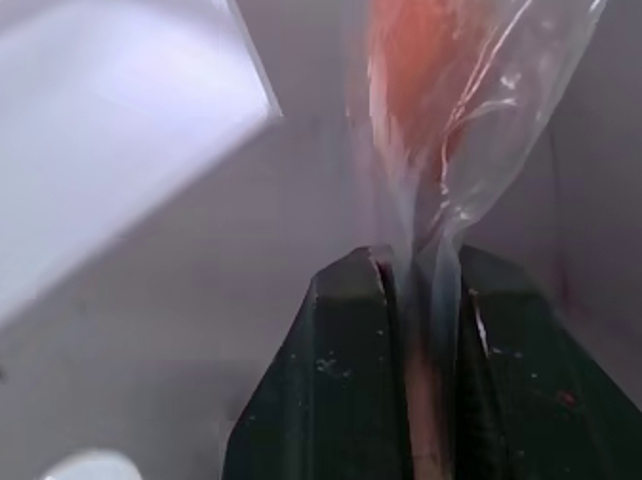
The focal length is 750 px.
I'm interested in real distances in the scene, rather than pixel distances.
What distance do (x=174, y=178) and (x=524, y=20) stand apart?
0.081m

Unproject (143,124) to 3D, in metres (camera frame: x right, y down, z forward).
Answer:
(-0.042, -0.027, 0.176)

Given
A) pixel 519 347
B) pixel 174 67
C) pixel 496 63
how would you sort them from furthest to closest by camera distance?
pixel 174 67 > pixel 496 63 > pixel 519 347

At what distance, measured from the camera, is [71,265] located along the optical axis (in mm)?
142

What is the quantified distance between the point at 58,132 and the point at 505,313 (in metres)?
0.147

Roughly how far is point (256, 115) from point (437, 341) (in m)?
0.086

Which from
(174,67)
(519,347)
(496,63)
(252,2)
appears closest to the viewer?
(519,347)

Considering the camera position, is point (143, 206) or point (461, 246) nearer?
point (461, 246)

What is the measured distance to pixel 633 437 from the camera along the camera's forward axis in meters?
0.062

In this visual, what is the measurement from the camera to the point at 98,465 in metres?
0.120

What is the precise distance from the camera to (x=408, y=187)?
8.9 centimetres

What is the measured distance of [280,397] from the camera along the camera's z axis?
6.8 centimetres

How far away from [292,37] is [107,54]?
0.095 meters

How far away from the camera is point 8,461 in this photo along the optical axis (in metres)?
0.148

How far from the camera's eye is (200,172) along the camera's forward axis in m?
0.148

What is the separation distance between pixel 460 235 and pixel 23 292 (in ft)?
0.297

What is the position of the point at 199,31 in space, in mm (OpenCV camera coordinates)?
(-34, -58, 207)

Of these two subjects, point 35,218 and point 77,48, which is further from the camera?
point 77,48

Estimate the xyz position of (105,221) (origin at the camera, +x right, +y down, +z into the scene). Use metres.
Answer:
(-0.043, -0.004, 0.149)

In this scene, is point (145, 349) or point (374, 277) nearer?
point (374, 277)

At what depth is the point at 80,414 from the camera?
0.499 feet

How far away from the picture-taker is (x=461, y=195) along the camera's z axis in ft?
0.290

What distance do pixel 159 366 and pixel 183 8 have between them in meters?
0.115
